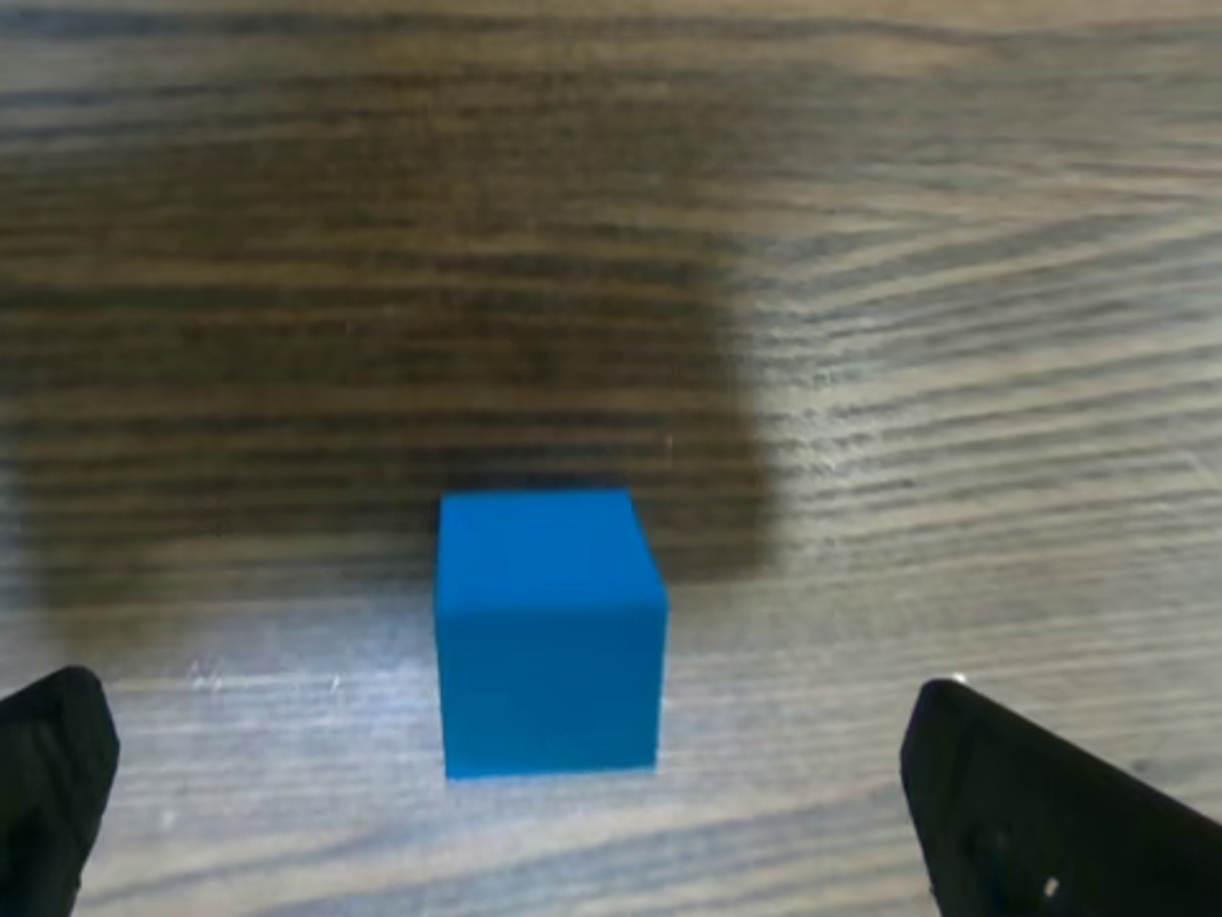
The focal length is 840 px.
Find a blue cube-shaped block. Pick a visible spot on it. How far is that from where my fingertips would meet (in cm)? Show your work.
Where the fingertips would meet: pixel (508, 723), depth: about 9.9 cm
Blue cube-shaped block: pixel (551, 597), depth: about 9.1 cm
Ahead = object depth - fingertip depth = 9.1 - 9.9 = -0.8 cm
Right of the fingertips: about 0.5 cm
Down from the fingertips: about -1.6 cm
Distance = sqrt(ahead^2 + right^2 + down^2) = sqrt((-0.8)^2 + 0.5^2 + (-1.6)^2) = 1.9 cm
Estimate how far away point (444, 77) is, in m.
0.093
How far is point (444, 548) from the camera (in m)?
0.101
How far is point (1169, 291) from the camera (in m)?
0.107
